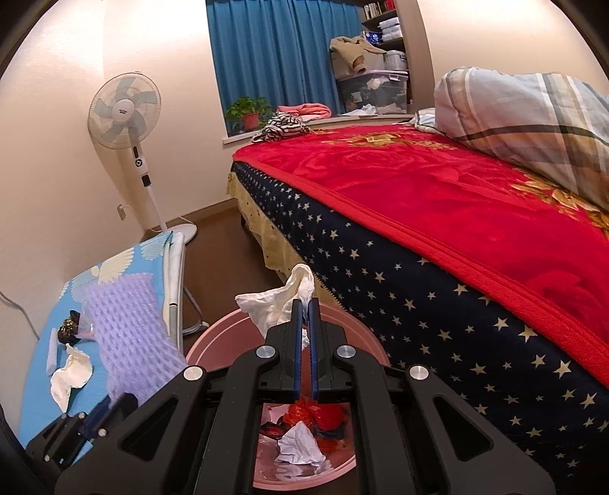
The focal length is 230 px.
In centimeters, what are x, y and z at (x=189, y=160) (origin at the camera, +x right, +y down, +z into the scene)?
(-76.2, -59.8, 134.2)

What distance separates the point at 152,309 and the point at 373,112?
87.29 inches

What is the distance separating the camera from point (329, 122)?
1.595 metres

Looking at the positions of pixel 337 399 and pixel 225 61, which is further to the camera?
pixel 225 61

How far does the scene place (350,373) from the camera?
0.071m

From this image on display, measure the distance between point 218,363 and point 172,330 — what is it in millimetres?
83

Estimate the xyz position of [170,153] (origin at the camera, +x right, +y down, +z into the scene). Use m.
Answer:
(-0.874, -0.635, 1.255)

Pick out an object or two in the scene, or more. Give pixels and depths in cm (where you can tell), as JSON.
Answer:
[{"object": "tissue", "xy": [278, 305], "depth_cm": 14.3}, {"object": "foam net", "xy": [129, 335]}, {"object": "bin", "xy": [213, 343], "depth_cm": 28.6}]

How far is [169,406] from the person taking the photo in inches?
2.04

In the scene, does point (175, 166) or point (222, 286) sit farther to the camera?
point (175, 166)

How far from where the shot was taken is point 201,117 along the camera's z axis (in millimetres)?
1247

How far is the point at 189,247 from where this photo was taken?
4.149ft

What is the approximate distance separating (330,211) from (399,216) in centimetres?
9.1

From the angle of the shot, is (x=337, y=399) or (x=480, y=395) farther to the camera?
(x=480, y=395)

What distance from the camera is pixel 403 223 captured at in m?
0.200

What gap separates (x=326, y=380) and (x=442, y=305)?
0.120m

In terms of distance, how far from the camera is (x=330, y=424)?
1.075ft

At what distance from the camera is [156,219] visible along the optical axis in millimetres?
1393
